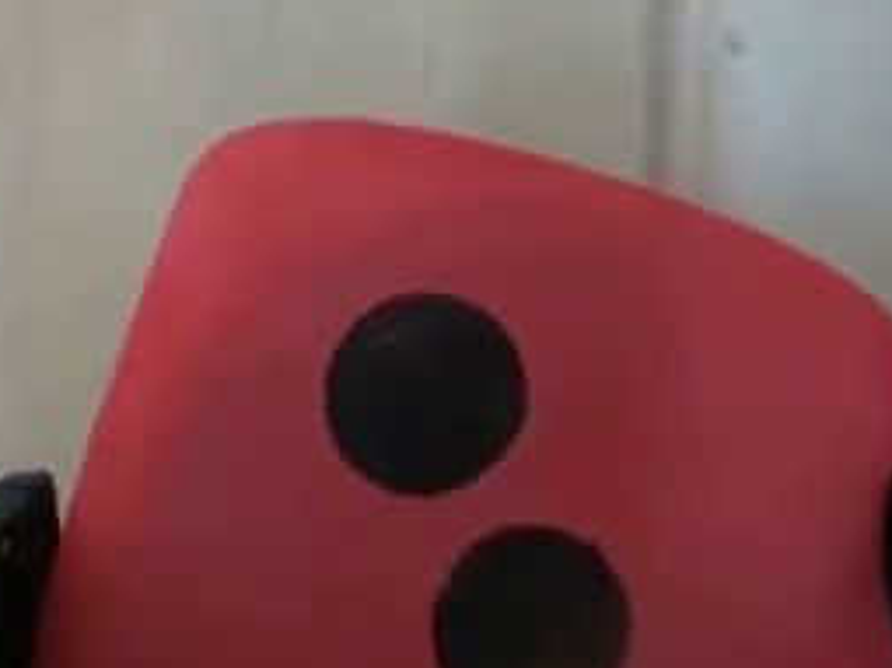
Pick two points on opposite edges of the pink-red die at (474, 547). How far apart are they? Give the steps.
Actual size ≈ 7.4 cm
Endpoints: (73, 517), (879, 579)
Size in pixels = √((879 − 73)² + (579 − 517)²) = 808 px
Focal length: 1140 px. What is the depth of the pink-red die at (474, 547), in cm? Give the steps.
Depth = focal length × actual size / size in pixels = 1140 × 7.4 / 808 = 10.4 cm
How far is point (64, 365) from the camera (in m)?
0.173
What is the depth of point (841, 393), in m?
0.104
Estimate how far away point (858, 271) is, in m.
0.156
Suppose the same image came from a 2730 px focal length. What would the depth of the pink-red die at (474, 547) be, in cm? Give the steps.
Depth = focal length × actual size / size in pixels = 2730 × 7.4 / 808 = 25.0 cm
